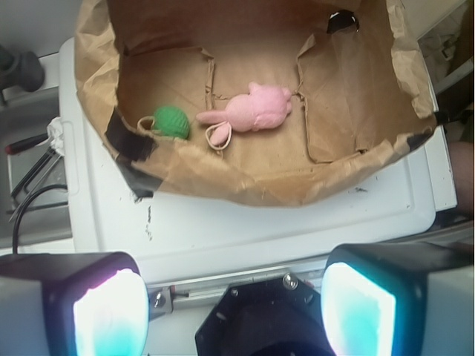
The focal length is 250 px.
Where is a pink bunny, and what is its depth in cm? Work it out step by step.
Position in the image: (263, 109)
Endpoints: (206, 133), (290, 91)
Span in the image = sqrt((290 - 206)**2 + (133 - 91)**2) = 94 px
Real span ~ 9.9 cm
Distance = focal length * real span / span in the image = 250 * 9.9 / 94 = 26.3 cm
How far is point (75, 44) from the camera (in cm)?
16.3
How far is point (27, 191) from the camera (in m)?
0.334
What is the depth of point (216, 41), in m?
0.276
